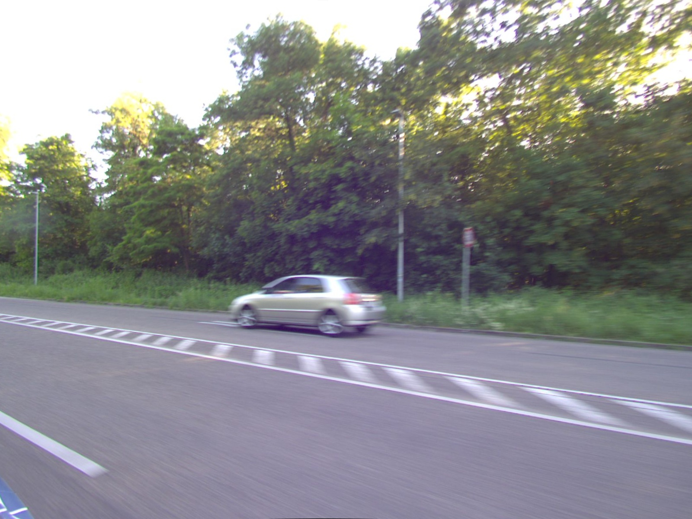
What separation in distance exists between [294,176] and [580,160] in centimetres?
1566

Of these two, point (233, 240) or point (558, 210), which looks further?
point (233, 240)

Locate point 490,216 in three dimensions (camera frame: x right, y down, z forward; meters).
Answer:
(6.62, -1.94, 20.18)

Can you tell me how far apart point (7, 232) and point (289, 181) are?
3617 centimetres

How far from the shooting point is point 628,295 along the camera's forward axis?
15.6m

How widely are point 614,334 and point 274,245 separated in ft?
52.1

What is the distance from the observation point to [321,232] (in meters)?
21.9

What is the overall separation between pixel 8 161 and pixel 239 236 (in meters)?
39.6

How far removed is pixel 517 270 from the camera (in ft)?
62.9

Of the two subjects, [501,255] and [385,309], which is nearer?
[385,309]

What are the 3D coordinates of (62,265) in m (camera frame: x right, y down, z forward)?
(-26.20, 0.52, 38.62)

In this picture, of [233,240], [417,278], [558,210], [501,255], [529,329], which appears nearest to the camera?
[529,329]

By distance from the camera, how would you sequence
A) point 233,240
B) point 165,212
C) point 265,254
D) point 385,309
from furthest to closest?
point 165,212 > point 233,240 > point 265,254 > point 385,309

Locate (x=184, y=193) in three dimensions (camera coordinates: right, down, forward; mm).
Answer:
(-10902, -4292, 28532)

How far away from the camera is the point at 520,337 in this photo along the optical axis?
11.7 metres

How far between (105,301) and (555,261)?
21239 millimetres

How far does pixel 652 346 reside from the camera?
10.2m

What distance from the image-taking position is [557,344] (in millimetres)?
10102

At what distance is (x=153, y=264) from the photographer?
111 feet

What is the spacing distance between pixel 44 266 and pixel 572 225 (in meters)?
43.7

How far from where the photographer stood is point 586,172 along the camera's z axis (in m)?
17.5

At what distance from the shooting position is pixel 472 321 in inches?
499

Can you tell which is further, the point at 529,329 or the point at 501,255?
the point at 501,255
